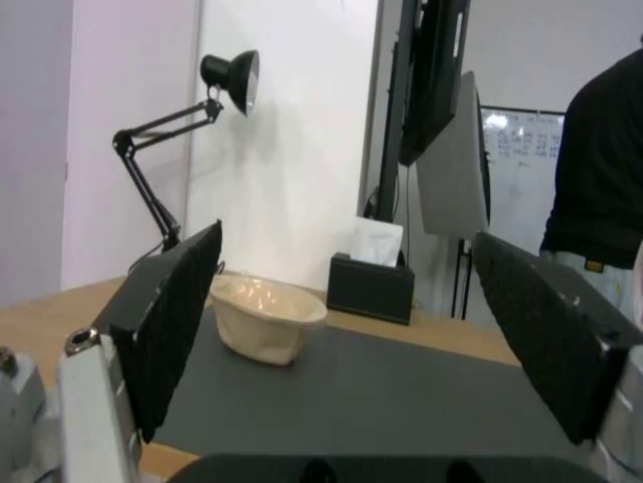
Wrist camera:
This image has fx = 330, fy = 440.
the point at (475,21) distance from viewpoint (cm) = 273.6
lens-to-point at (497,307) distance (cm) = 11.1
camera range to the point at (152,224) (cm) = 101.3
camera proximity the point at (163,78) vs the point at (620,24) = point at (163,78)
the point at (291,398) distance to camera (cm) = 40.5
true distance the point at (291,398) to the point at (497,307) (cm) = 33.6
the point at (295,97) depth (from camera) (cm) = 96.0
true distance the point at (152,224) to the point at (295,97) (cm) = 53.3
